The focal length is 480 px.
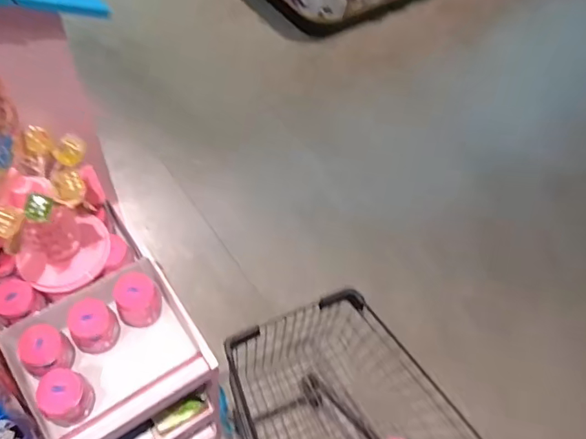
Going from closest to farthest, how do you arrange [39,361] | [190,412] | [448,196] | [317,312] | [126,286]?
[39,361], [126,286], [190,412], [317,312], [448,196]

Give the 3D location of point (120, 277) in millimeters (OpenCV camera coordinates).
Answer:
(-254, 85, 695)

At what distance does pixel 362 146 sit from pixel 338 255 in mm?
543

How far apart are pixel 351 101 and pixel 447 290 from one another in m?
1.045

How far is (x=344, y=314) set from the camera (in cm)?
119.3

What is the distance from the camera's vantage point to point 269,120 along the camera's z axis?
2.421 metres

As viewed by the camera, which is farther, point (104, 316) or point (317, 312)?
point (317, 312)

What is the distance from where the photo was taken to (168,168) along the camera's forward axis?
89.62 inches

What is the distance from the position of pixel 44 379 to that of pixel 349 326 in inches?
29.08

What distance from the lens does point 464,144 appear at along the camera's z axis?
7.328 ft

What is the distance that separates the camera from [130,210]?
1.966 meters

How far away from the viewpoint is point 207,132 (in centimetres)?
239.5

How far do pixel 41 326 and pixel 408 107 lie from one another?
205.3cm

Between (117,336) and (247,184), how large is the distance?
63.91 inches

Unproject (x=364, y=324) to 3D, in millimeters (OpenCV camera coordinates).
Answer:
(153, 229, 1071)

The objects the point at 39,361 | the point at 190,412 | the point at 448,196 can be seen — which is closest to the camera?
the point at 39,361

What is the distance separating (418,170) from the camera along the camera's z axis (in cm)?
219.0

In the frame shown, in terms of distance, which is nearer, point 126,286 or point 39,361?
point 39,361

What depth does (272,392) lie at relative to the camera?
122.1 centimetres

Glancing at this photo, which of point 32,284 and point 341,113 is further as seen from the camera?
point 341,113

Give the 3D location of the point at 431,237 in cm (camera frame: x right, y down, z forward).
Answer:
(56.7, 7.3, 204.0)

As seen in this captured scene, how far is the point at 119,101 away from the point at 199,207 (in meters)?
0.636

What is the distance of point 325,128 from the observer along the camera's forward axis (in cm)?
237.8
